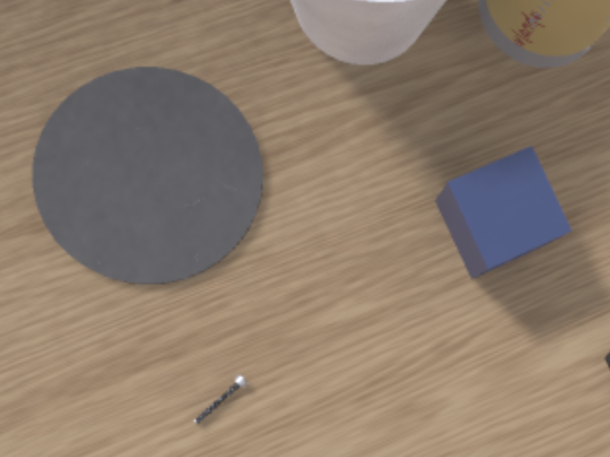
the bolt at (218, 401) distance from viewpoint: 37.5 cm
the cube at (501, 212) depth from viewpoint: 35.3 cm
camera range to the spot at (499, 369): 38.0 cm
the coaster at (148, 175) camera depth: 39.0 cm
